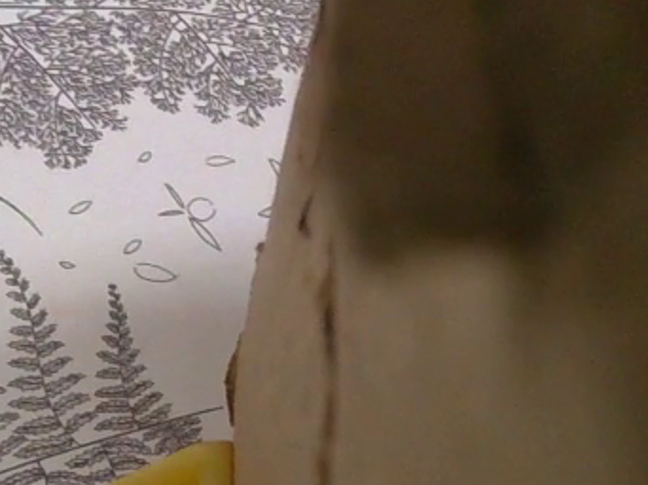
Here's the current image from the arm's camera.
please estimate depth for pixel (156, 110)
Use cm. 18.8
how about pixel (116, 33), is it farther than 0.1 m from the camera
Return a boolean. true
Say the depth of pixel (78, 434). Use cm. 15.3
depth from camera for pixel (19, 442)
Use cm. 14.8
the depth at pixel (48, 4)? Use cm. 18.8
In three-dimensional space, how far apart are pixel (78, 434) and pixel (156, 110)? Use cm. 8.3
